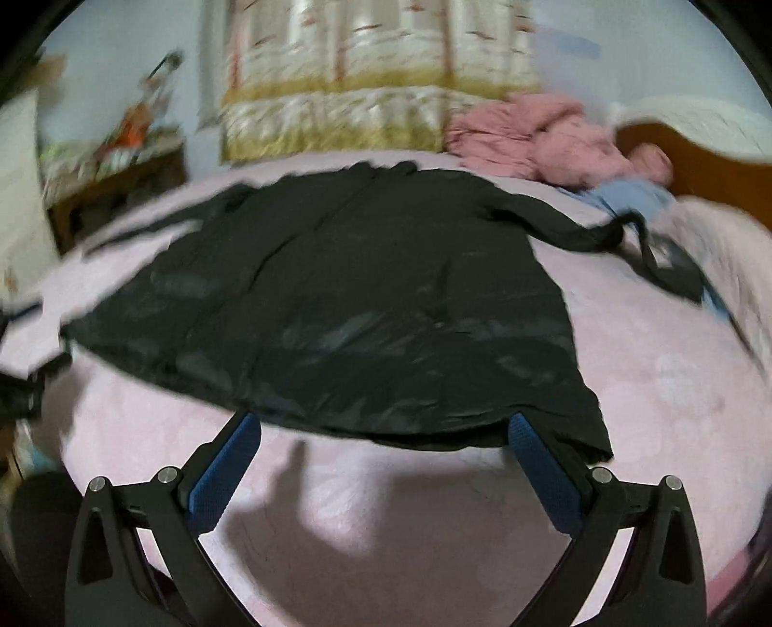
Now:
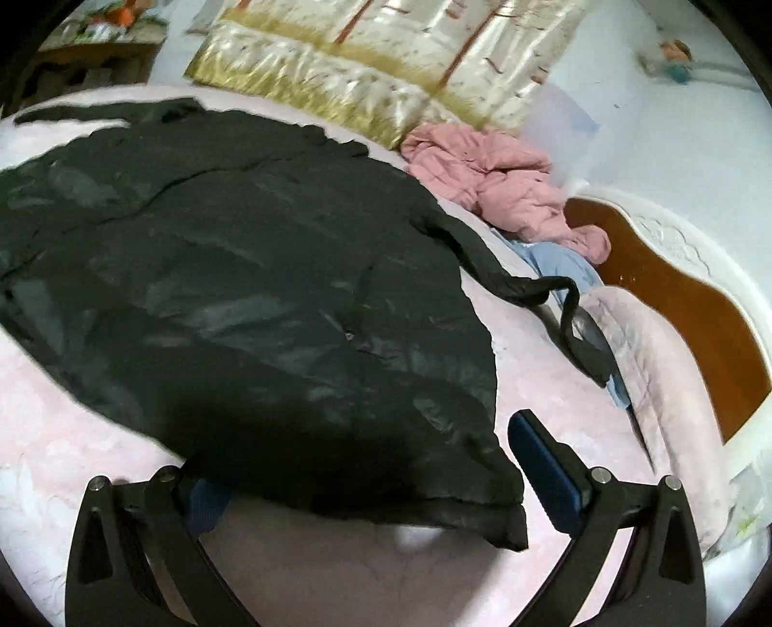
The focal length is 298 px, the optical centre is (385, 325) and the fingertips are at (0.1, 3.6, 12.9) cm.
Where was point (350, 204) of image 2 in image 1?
[416, 219]
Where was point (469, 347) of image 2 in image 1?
[541, 305]
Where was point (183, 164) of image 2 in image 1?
[266, 241]
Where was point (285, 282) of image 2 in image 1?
[376, 301]
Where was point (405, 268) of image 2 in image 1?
[475, 257]
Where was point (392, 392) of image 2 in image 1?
[477, 356]
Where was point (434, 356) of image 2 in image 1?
[510, 321]
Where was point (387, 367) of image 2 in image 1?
[472, 339]
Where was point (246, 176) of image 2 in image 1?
[321, 231]
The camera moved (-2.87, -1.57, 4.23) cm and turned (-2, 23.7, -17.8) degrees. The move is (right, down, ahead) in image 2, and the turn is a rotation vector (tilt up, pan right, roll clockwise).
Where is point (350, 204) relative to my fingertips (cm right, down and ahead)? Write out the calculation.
In image 1: (416, 219)
Lens distortion: too large to triangulate
Depth by eye ≈ 32.0 cm
Right of the camera ≈ -4.1 cm
Down from the camera ≈ -13.9 cm
From the fingertips = (right, down, depth) − fingertips = (-4.1, -13.9, 32.0) − (0.1, 3.6, 12.9) = (-4.2, -17.5, 19.1) cm
Between the fingers? no
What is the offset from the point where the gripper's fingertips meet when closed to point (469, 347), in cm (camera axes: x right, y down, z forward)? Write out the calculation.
In image 1: (541, 305)
Lens distortion: too large to triangulate
Depth by eye ≈ 20.2 cm
Right of the camera = (x − centre x) × depth ÷ focal length = (469 − 385) × 20.2 ÷ 298 = 5.7 cm
Down from the camera = (y − centre y) × depth ÷ focal length = (347 − 325) × 20.2 ÷ 298 = 1.5 cm
From the fingertips = (right, down, depth) − fingertips = (5.7, 1.5, 20.2) − (0.1, 3.6, 12.9) = (5.6, -2.1, 7.3) cm
Between the fingers? no
